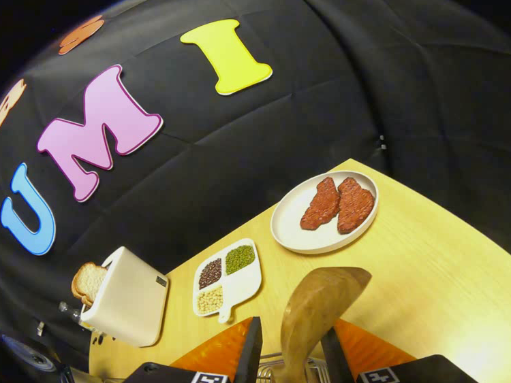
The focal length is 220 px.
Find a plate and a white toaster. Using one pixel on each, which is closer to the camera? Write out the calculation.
Plate: at (292, 234), depth ~ 38.5 cm
White toaster: at (125, 298), depth ~ 32.5 cm
Depths: 32.5 < 38.5
Answer: white toaster
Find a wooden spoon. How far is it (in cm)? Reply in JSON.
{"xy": [319, 298], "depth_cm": 8.9}
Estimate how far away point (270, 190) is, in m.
0.65
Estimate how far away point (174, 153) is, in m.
0.49
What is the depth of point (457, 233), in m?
0.23
